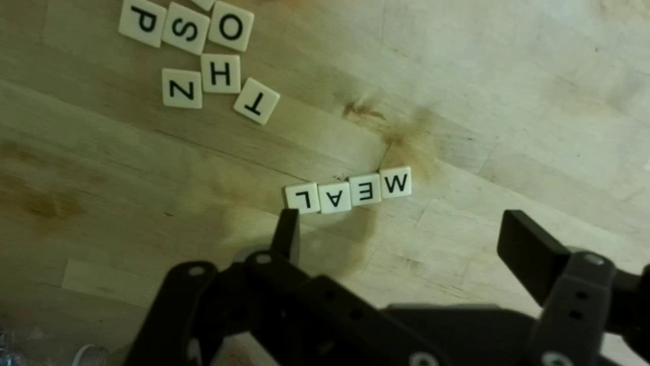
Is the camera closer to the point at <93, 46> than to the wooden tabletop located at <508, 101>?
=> yep
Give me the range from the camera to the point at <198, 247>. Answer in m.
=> I'd estimate 0.230 m.
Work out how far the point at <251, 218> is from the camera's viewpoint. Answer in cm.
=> That's 22.7 cm.
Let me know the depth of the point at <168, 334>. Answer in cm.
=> Estimated at 8.4 cm.
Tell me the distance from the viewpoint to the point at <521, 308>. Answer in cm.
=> The depth is 28.4 cm.
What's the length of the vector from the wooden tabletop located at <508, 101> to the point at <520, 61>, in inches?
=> The distance is about 0.9 in.
